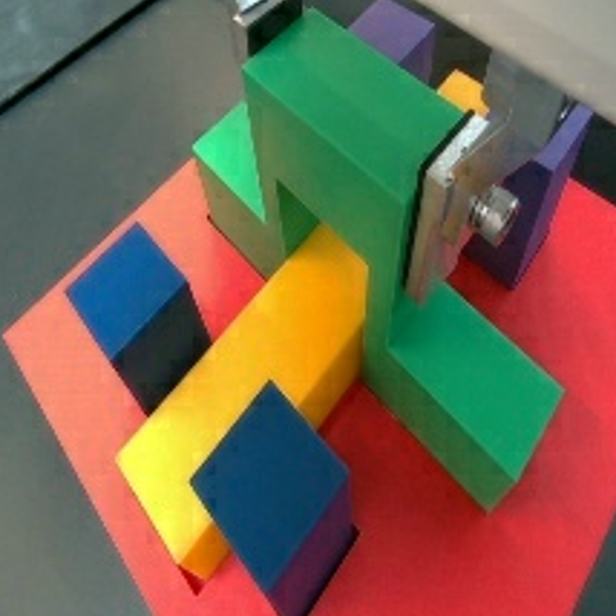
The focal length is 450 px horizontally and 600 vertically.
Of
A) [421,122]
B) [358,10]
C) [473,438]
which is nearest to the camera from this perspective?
[421,122]

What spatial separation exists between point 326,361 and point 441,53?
0.263 metres

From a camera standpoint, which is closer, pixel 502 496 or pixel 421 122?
pixel 421 122

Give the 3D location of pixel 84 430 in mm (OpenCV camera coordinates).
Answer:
(-92, 38, 189)

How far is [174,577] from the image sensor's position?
0.530ft

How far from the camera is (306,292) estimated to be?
17.3 cm

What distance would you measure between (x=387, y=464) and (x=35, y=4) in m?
0.409

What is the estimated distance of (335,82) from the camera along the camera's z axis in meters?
0.132

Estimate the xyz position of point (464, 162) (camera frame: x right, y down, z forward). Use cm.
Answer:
(3.7, -2.6, 10.4)

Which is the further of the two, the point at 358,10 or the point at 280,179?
the point at 358,10

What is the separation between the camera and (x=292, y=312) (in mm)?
170

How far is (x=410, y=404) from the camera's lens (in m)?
0.163

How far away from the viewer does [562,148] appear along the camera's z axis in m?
0.154

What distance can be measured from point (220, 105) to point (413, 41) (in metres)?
0.201

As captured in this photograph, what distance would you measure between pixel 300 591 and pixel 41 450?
18.3 centimetres

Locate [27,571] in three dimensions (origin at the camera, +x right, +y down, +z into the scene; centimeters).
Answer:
(-13.5, 9.5, 22.1)

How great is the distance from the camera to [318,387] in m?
0.161

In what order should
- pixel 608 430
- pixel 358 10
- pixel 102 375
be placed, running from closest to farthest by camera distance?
pixel 608 430 < pixel 102 375 < pixel 358 10

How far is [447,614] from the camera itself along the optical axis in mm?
147

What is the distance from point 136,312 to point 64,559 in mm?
135

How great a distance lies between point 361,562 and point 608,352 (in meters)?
0.118

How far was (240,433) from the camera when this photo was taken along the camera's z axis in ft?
0.403

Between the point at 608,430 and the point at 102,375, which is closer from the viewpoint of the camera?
the point at 608,430
